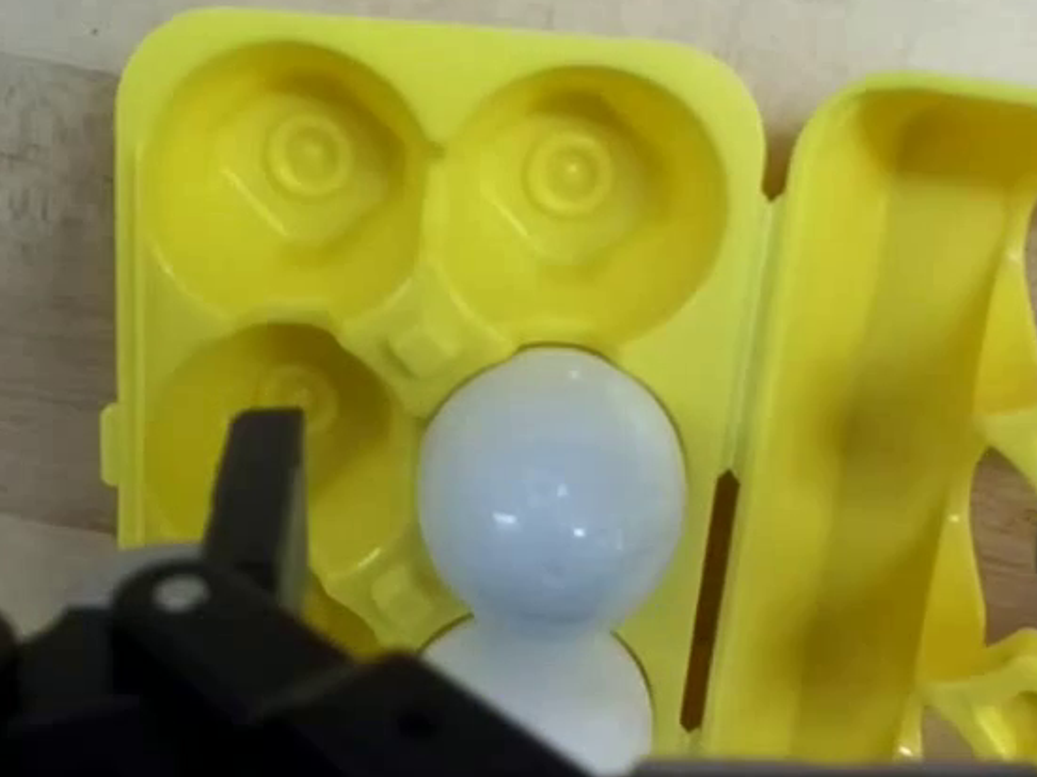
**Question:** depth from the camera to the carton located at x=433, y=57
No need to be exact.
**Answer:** 212 millimeters

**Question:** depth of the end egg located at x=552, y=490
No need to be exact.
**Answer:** 212 millimeters

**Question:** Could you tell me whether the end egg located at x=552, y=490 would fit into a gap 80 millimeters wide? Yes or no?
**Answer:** yes

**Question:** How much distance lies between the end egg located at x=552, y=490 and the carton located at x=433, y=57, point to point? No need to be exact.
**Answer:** 69 millimeters

